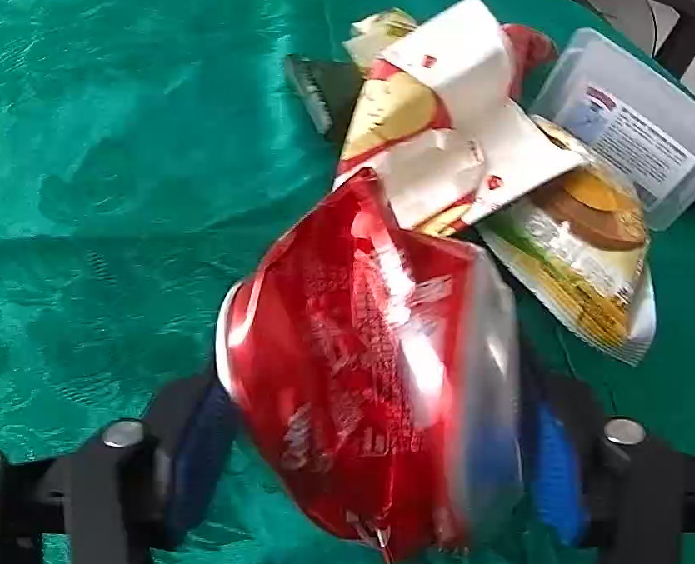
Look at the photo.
pixel column 212, row 434 depth estimate: 90 mm
the green tablecloth @ column 3, row 172 depth estimate: 145 mm
the crushed red can @ column 370, row 388 depth estimate: 92 mm
pixel column 226, row 213 depth estimate: 161 mm
pixel column 160, row 514 depth estimate: 68 mm
